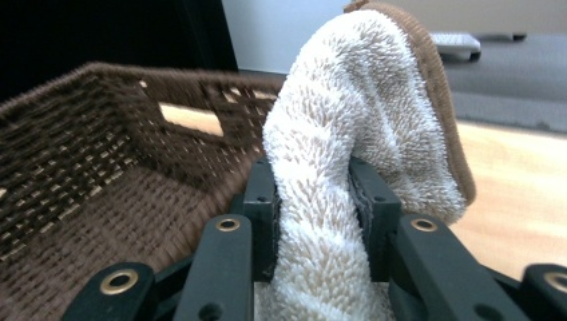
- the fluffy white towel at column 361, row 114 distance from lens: 0.093 metres
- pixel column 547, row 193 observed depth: 0.224 metres
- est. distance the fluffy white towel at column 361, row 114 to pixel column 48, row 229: 0.321 metres
